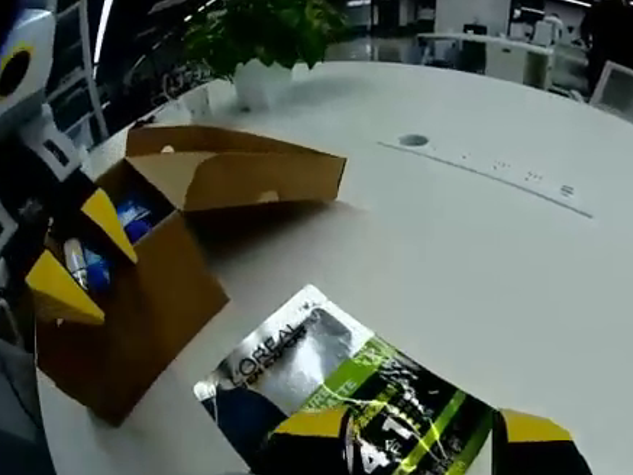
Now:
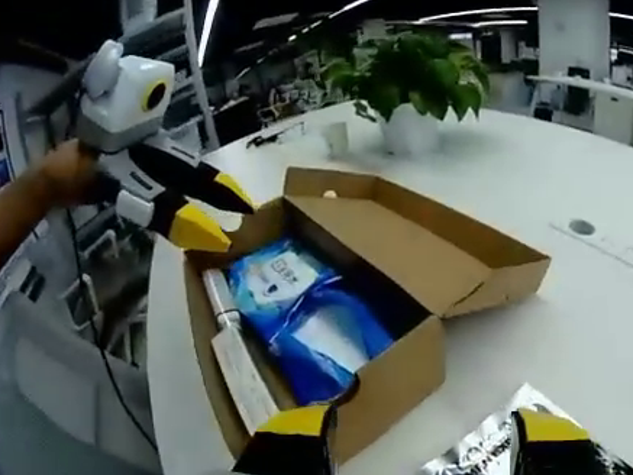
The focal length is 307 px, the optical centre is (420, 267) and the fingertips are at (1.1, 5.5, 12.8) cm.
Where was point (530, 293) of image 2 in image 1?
[329, 199]
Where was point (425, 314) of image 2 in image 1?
[174, 216]
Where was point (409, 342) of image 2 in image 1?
[153, 242]
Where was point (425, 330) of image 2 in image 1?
[169, 229]
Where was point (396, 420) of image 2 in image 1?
[182, 339]
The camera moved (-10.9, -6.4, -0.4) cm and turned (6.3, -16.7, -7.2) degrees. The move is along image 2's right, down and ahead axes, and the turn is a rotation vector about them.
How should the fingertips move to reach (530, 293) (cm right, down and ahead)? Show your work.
In image 1: (329, 199)
Lens distortion: too large to triangulate
Depth ~ 29.0 cm
Right of the camera ~ 10.9 cm
Down from the camera ~ 2.5 cm
Offset = (right, down, depth) - fingertips = (10.9, 2.5, 29.0) - (1.1, 5.5, 12.8) = (9.8, -3.0, 16.2) cm
Is that point where the fingertips would close? no
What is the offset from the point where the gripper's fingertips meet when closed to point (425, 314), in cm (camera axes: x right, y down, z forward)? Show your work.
In image 1: (174, 216)
Lens distortion: too large to triangulate
Depth ~ 19.7 cm
Right of the camera = (x - centre x) * depth / focal length = (425 - 420) * 19.7 / 307 = 0.3 cm
Down from the camera = (y - centre y) * depth / focal length = (314 - 267) * 19.7 / 307 = 3.0 cm
Offset = (right, down, depth) - fingertips = (0.3, 3.0, 19.7) - (1.1, 5.5, 12.8) = (-0.8, -2.5, 6.9) cm
Is that point where the fingertips would close? no
